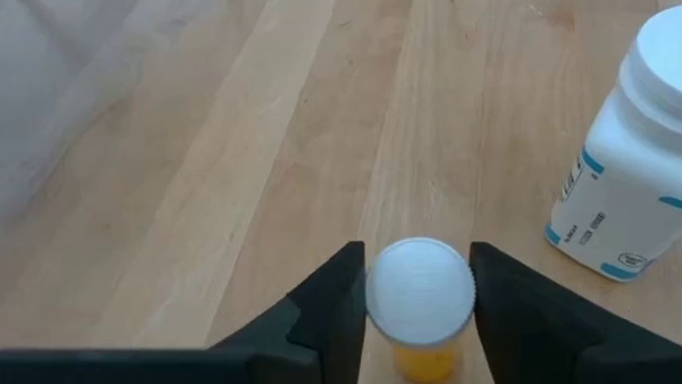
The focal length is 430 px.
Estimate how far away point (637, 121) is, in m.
0.11
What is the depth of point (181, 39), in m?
0.27
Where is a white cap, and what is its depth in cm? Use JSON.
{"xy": [419, 281], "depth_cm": 10.3}
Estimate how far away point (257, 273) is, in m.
0.17
